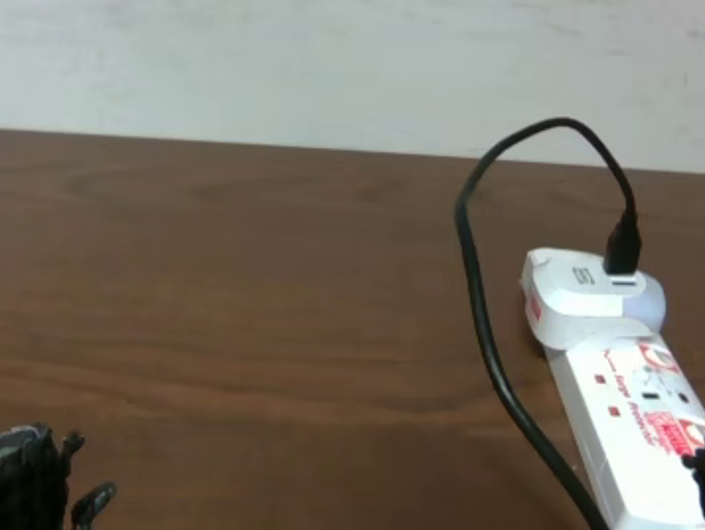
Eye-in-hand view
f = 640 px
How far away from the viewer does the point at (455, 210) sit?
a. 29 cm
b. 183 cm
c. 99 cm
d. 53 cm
d
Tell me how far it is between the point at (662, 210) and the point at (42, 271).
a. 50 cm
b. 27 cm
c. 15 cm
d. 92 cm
a
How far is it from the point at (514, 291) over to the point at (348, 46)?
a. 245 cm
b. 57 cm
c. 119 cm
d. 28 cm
d
